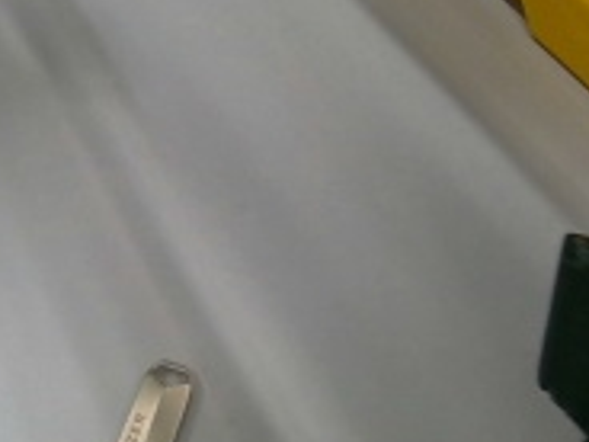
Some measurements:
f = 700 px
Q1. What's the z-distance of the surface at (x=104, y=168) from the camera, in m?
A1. 0.202 m

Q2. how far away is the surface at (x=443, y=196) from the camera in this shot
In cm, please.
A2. 20.2 cm

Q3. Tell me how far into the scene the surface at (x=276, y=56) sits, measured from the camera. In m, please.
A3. 0.227 m

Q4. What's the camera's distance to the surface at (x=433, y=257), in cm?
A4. 19.2 cm

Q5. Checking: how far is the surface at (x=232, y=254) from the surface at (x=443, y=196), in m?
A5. 0.061 m

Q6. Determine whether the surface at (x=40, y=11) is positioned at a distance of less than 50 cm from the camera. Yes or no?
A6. yes

